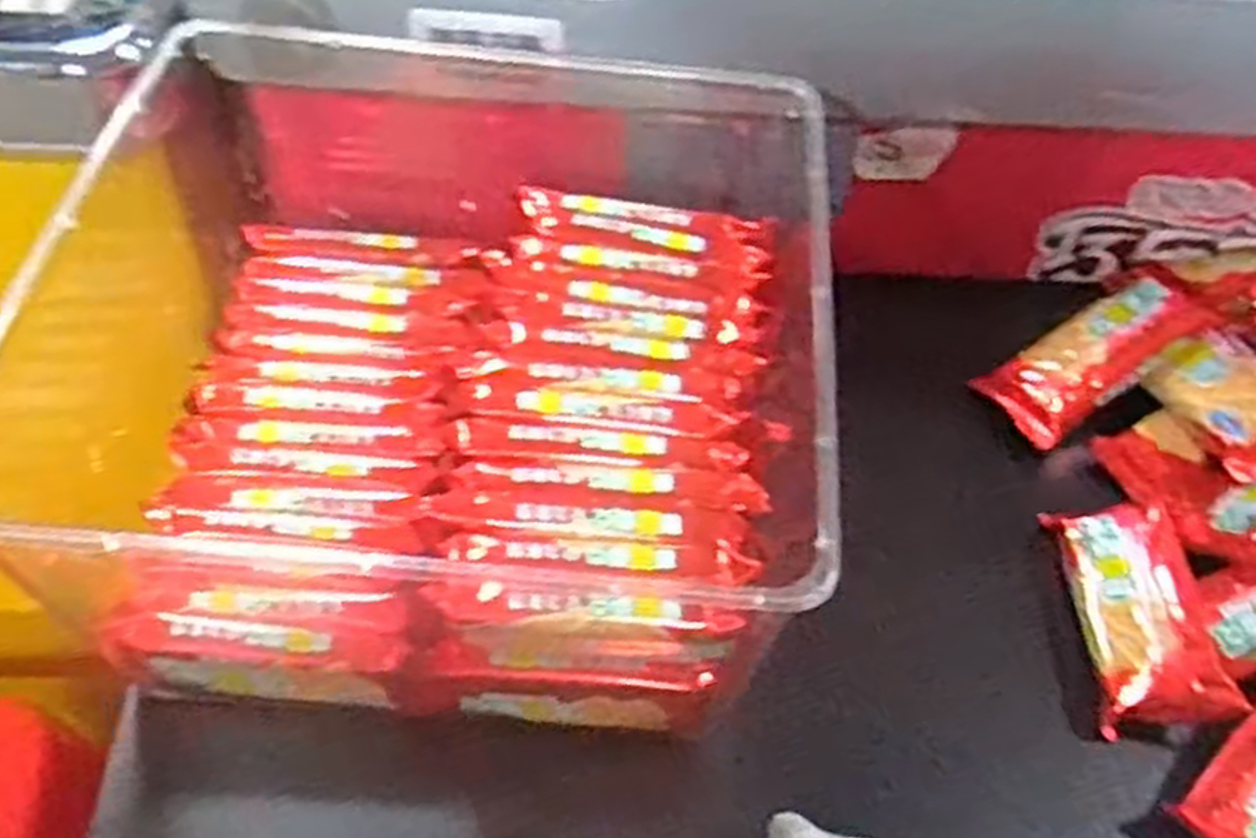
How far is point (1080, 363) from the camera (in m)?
0.593
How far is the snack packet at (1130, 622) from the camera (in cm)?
51.6
